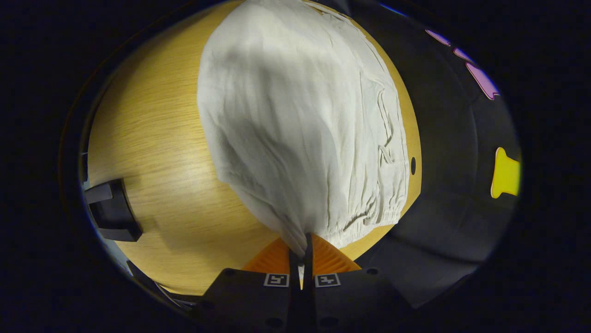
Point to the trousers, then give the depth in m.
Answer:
(295,129), 0.129 m

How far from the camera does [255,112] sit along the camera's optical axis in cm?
11.1

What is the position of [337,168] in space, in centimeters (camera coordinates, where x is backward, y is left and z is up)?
(-15.5, -4.4, 0.3)

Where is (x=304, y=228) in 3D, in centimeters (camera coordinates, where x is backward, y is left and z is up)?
(-13.4, -0.8, -6.4)

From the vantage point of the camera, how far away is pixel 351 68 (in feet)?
0.575

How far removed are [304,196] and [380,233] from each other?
0.249 m

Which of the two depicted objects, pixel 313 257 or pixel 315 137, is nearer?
pixel 313 257

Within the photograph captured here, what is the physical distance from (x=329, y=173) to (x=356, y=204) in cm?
6.8

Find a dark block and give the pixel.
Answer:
[110,210]

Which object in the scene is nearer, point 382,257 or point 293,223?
point 293,223

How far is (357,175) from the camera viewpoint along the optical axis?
0.174m

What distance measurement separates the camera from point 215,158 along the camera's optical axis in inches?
3.99

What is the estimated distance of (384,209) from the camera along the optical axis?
202 mm

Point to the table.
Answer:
(153,153)

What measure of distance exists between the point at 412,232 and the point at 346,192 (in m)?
0.511

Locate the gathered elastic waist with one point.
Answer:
(374, 217)

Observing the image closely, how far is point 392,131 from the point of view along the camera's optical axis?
23.9 centimetres

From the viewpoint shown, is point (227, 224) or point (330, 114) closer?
point (227, 224)

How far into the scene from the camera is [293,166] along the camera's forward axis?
12.9 centimetres

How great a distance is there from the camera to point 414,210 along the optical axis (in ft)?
1.378

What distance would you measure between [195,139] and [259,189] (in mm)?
71
